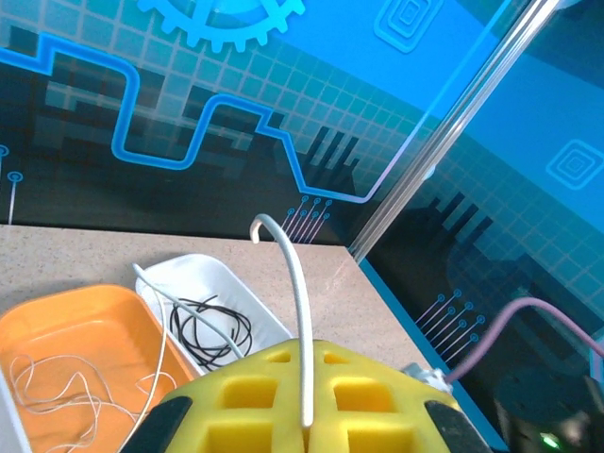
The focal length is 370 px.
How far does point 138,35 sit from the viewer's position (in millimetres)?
474

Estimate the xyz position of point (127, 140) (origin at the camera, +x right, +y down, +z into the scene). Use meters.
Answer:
(-0.266, -0.131, 0.558)

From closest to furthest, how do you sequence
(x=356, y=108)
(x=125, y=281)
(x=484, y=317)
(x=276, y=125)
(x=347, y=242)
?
1. (x=125, y=281)
2. (x=276, y=125)
3. (x=356, y=108)
4. (x=484, y=317)
5. (x=347, y=242)

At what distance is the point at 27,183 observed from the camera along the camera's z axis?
531mm

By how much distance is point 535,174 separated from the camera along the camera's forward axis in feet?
2.362

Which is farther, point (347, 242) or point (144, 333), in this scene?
point (347, 242)

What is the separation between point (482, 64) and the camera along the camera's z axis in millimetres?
785

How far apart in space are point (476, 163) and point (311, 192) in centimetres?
37.2

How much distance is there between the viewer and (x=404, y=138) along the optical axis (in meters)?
0.836

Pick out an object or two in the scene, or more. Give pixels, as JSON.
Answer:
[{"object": "white cable", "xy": [300, 322]}]

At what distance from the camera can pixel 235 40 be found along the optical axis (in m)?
0.534

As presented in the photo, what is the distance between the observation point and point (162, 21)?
1.563 ft

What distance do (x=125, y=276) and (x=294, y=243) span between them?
1.412 ft

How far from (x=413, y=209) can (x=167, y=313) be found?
0.640 meters

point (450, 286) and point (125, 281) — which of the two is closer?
point (125, 281)

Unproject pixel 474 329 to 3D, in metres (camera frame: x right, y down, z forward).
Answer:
(0.374, 0.225, 0.792)

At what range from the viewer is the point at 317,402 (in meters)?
0.063

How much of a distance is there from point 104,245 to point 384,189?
0.642 m
